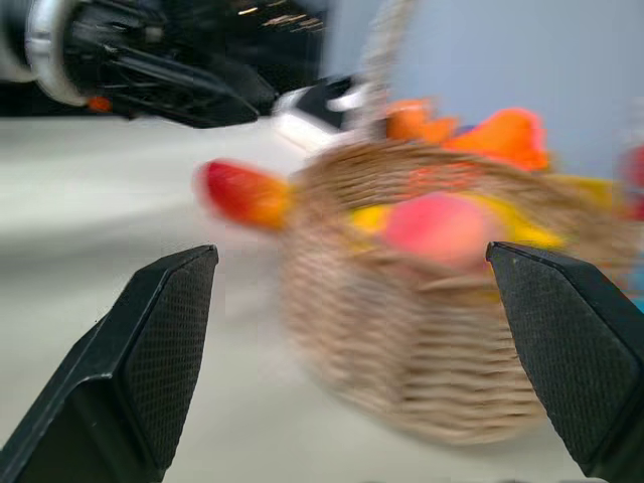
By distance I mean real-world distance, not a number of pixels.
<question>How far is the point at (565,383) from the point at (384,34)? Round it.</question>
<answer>roughly 9 in</answer>
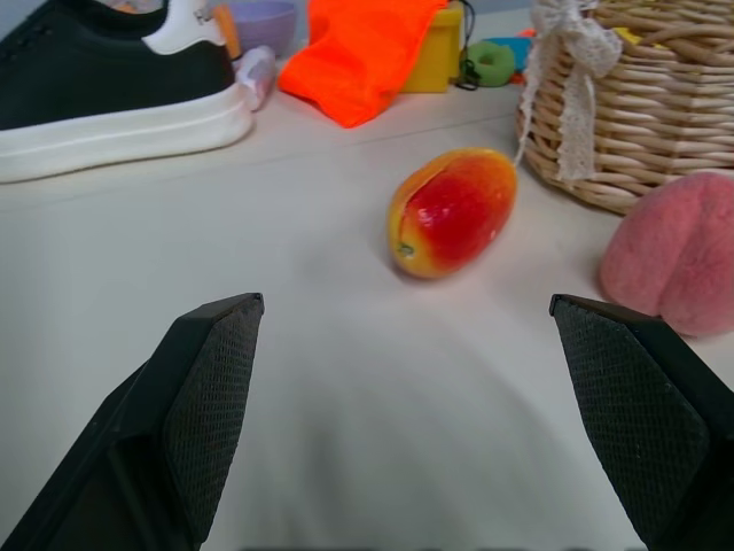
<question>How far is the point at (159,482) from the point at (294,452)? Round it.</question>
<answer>roughly 4 in</answer>
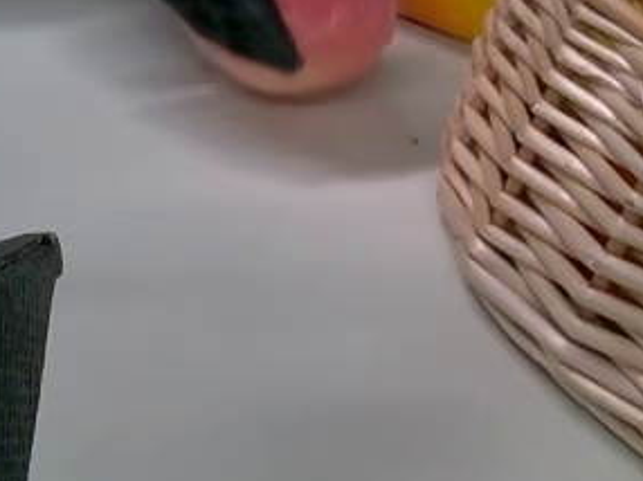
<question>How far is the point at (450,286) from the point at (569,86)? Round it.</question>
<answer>roughly 3 in</answer>
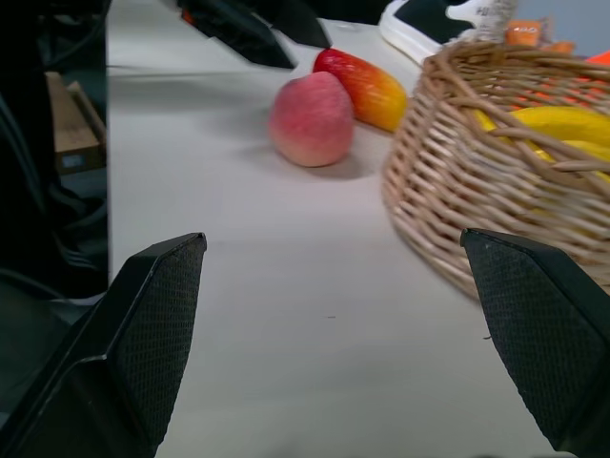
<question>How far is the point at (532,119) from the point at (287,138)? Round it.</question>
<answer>roughly 7 in</answer>
